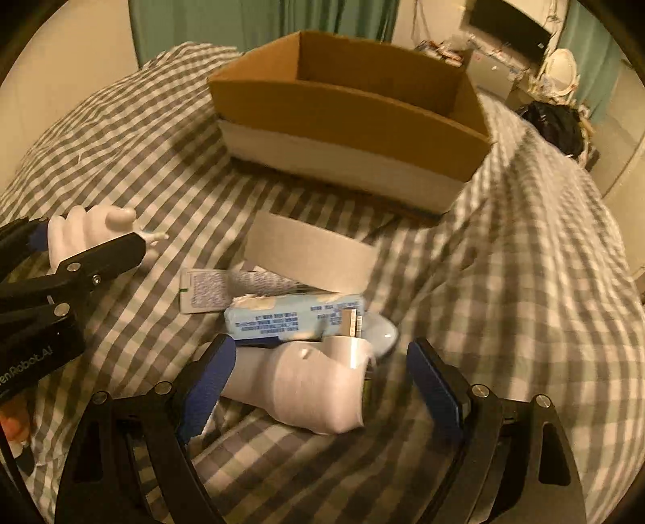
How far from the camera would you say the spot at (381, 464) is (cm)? around 8.1 cm
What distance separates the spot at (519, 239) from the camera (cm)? around 12.5 cm
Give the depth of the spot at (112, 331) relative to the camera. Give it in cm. around 12.1 cm
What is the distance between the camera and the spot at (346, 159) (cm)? around 17.6 cm
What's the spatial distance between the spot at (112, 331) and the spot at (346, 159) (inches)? around 8.4 in
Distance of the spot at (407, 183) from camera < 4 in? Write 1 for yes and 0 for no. 0
